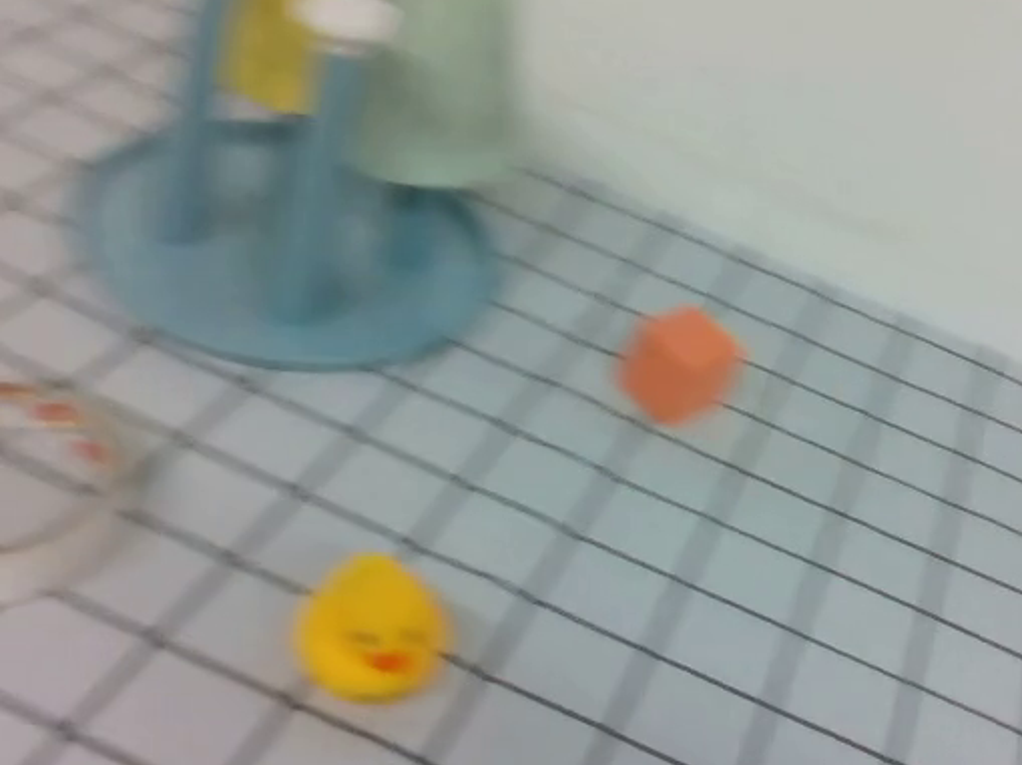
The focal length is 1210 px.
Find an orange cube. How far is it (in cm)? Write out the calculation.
Position in the image: (679, 366)
Opposite edges: (640, 405), (719, 325)
Apparent span = √((719 - 640)² + (405 - 325)²) = 112 px
Actual span ≈ 5.0 cm
Depth = focal length · actual span / apparent span = 1210 · 5.0 / 112 = 54.0 cm
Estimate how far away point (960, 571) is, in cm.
51.6
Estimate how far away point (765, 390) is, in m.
0.572
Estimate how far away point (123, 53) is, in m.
0.630
